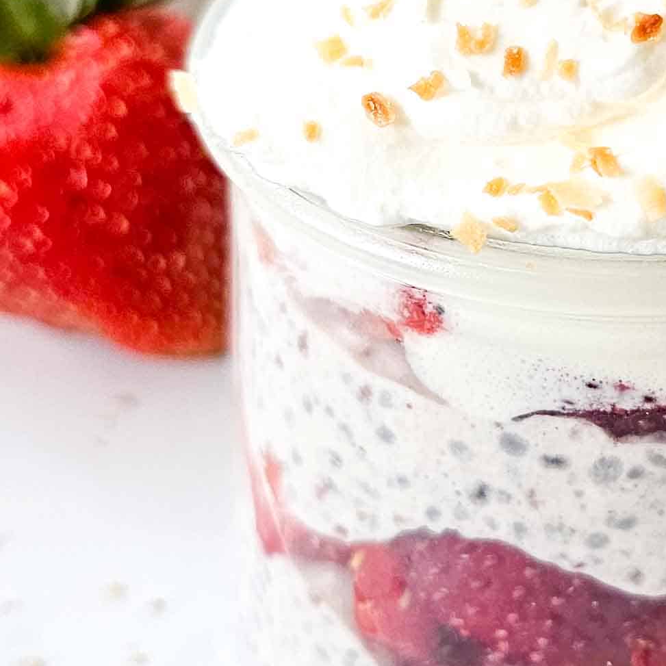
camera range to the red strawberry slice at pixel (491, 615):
26 centimeters
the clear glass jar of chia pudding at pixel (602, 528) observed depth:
25 centimeters
